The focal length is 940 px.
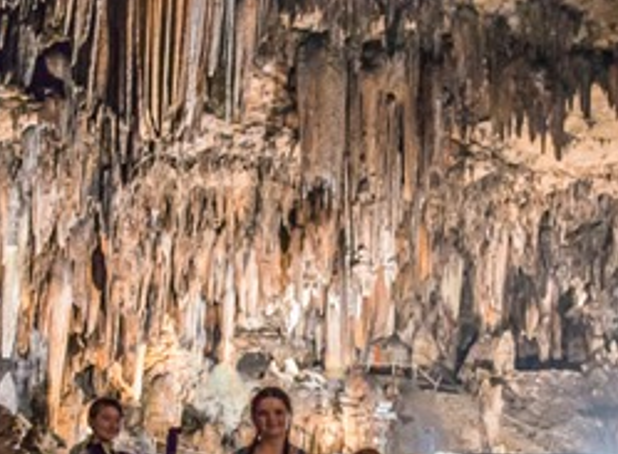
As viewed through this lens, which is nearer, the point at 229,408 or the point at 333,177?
the point at 333,177

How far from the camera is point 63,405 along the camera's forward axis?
21.8m

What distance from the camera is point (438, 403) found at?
29795mm

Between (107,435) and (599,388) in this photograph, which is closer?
(107,435)

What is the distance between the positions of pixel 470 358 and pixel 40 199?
17.3m

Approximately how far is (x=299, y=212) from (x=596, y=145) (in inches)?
209

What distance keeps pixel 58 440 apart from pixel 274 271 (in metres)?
6.42

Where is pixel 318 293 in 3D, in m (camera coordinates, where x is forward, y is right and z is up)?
(23.72, 0.22, -1.71)

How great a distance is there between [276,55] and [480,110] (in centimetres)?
362

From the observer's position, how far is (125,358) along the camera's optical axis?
21637mm

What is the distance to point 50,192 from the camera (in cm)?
1618

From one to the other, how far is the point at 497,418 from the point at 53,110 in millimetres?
19786

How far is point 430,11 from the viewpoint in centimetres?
1332

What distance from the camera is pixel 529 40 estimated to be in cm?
1411

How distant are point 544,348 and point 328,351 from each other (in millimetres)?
7651

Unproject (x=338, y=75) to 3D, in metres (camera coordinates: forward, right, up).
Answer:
(13.95, 0.41, 2.17)

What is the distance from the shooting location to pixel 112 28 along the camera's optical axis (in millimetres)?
11268

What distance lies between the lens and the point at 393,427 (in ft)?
97.3

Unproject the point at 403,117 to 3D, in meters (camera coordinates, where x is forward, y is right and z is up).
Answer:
(14.45, 1.39, 1.61)

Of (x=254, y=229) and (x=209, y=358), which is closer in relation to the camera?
(x=254, y=229)

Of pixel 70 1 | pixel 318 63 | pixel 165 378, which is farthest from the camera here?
pixel 165 378

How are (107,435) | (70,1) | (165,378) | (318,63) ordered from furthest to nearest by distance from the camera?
(165,378)
(318,63)
(70,1)
(107,435)

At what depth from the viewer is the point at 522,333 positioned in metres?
29.0
